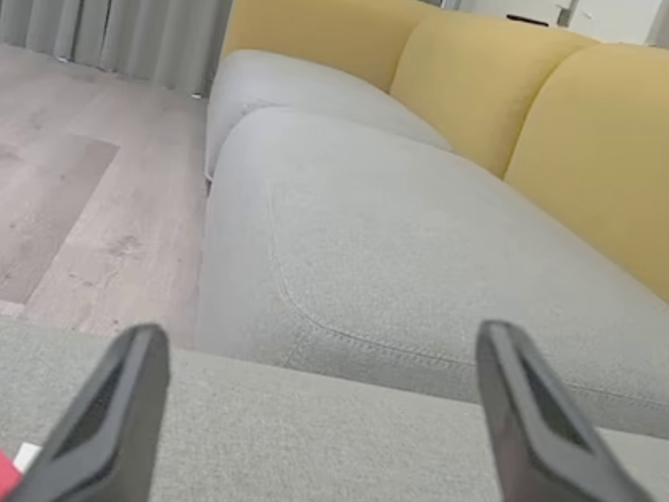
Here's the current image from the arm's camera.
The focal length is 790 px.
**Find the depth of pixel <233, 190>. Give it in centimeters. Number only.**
114.9

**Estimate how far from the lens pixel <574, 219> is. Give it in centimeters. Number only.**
139.8

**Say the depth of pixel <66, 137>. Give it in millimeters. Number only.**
2255

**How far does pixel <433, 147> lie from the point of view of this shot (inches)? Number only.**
69.5

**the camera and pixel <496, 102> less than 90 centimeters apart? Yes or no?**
No.

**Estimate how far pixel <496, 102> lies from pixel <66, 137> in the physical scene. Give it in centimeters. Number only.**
121.3

